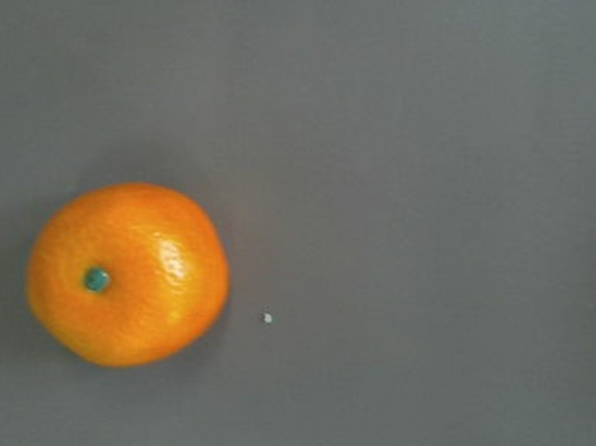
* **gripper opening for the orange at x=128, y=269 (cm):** 7
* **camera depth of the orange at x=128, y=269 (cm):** 26
